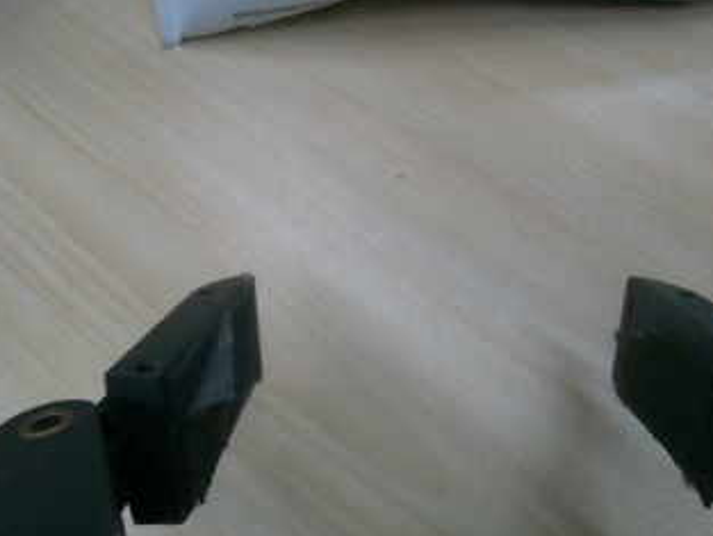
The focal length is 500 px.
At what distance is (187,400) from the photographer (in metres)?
0.067

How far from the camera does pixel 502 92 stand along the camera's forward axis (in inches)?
6.03

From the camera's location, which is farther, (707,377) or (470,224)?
(470,224)

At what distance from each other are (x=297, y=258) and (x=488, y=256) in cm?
5.2

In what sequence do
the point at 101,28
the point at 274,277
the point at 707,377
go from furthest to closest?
1. the point at 101,28
2. the point at 274,277
3. the point at 707,377

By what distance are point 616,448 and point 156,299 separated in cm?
12.0

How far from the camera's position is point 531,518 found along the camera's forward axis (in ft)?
0.347

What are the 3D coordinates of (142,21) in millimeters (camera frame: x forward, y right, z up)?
(180, -75, 87)

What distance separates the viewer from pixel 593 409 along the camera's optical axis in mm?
113

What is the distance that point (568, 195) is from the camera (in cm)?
13.7

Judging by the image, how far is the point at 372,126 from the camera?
15.2 centimetres

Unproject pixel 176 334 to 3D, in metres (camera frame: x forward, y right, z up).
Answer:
(0.073, -0.026, -0.009)

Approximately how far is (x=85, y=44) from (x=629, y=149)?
0.183 meters

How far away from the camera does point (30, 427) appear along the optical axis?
6.2cm

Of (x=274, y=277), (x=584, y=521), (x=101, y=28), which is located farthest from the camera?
(x=101, y=28)

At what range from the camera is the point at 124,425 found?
64mm

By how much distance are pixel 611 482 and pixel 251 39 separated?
169 millimetres

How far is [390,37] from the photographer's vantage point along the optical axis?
167mm

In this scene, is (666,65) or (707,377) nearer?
(707,377)

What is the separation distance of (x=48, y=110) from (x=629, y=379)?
0.183 m

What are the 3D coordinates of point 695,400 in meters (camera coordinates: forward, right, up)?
(0.069, 0.050, -0.019)

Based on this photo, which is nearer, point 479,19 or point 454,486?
point 454,486
